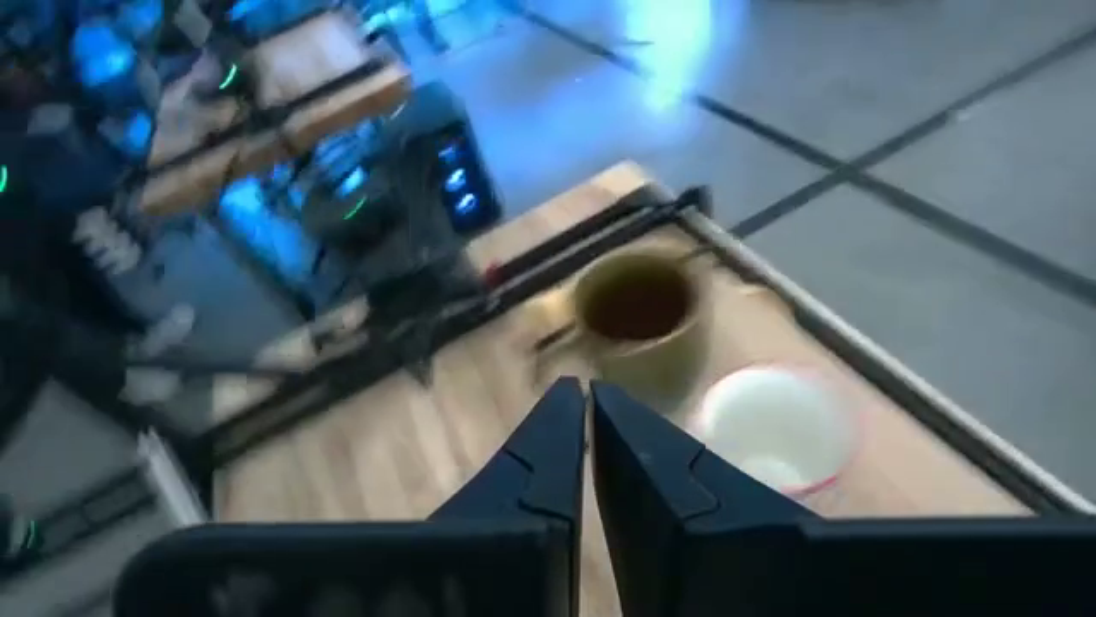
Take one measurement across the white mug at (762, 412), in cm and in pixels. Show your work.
Physical size ≈ 8.0 cm
Opposite edges: (717, 384), (846, 464)
Size in pixels = √((846 - 717)² + (464 - 384)²) = 152 px
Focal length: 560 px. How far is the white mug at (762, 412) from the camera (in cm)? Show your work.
Distance from the camera = focal length × physical size / size in pixels = 560 × 8.0 / 152 = 29.5 cm
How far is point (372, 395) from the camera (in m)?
0.77
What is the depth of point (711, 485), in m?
0.07
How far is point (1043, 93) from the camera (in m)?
2.09
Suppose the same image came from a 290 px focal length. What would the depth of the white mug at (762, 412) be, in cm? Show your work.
Distance from the camera = focal length × physical size / size in pixels = 290 × 8.0 / 152 = 15.3 cm
